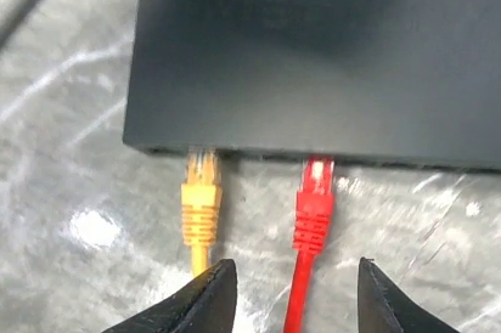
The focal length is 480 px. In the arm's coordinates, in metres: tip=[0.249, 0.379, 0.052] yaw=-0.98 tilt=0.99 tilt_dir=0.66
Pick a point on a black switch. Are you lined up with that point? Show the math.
Black switch: at (364, 34)
Spot straight below the gripper: (306, 272)
Error right in the picture ≈ 0.022 m
Error up in the picture ≈ 0.081 m
Picture right, in the arm's axes = (cos(yaw), sin(yaw)) = (cos(-0.98), sin(-0.98)) = (0.557, -0.830)
Picture up, in the arm's axes = (-sin(yaw), cos(yaw)) = (0.830, 0.557)
Move = error right · picture right + error up · picture up = 0.022 · (0.557, -0.830) + 0.081 · (0.830, 0.557) = (0.079, 0.027) m
Target = tip + move = (0.249, 0.379) + (0.079, 0.027) = (0.328, 0.406) m
Length of the move = √(0.079² + 0.027²) = 0.083 m
Lined up (within 0.02 m)? 0.083 ≥ 0.02, so no
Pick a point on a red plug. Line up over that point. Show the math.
Red plug: at (315, 198)
Spot straight below the gripper: (306, 272)
Error right in the picture ≈ 0.004 m
Error up in the picture ≈ 0.026 m
Picture right, in the arm's axes = (cos(yaw), sin(yaw)) = (cos(-0.98), sin(-0.98)) = (0.557, -0.830)
Picture up, in the arm's axes = (-sin(yaw), cos(yaw)) = (0.830, 0.557)
Move = error right · picture right + error up · picture up = 0.004 · (0.557, -0.830) + 0.026 · (0.830, 0.557) = (0.024, 0.011) m
Target = tip + move = (0.249, 0.379) + (0.024, 0.011) = (0.273, 0.390) m
Length of the move = √(0.024² + 0.011²) = 0.026 m
Lined up already (within 0.02 m)? 0.026 ≥ 0.02, so no
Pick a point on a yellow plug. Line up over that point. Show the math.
Yellow plug: at (200, 186)
Spot straight below the gripper: (306, 272)
Error right in the picture ≈ -0.038 m
Error up in the picture ≈ 0.031 m
Picture right, in the arm's axes = (cos(yaw), sin(yaw)) = (cos(-0.98), sin(-0.98)) = (0.557, -0.830)
Picture up, in the arm's axes = (-sin(yaw), cos(yaw)) = (0.830, 0.557)
Move = error right · picture right + error up · picture up = -0.038 · (0.557, -0.830) + 0.031 · (0.830, 0.557) = (0.005, 0.049) m
Target = tip + move = (0.249, 0.379) + (0.005, 0.049) = (0.254, 0.428) m
Length of the move = √(0.005² + 0.049²) = 0.049 m
Lined up already (within 0.02 m)? 0.049 ≥ 0.02, so no
